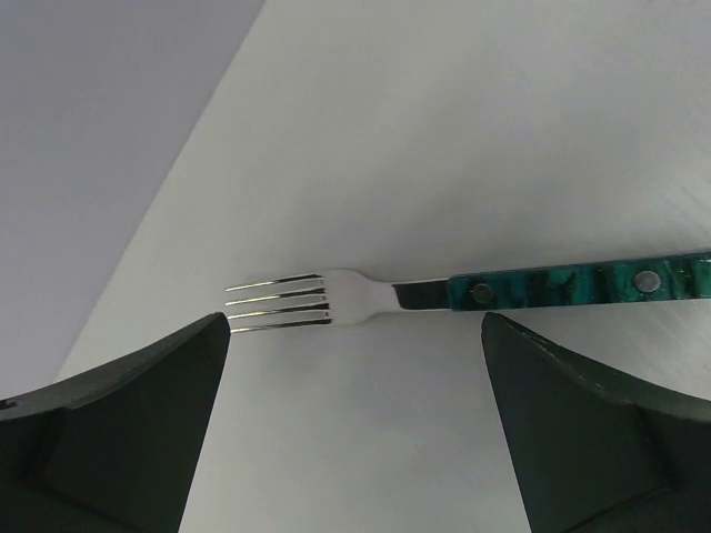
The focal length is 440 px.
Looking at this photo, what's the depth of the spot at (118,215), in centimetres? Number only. 22.7
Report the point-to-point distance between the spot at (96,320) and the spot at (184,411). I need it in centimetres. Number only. 19.9
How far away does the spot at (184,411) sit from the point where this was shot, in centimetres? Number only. 11.7
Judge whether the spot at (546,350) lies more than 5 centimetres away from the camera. yes
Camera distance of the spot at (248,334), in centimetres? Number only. 20.9
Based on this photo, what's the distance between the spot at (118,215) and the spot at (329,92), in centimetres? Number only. 13.4
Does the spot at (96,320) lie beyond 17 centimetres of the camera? yes
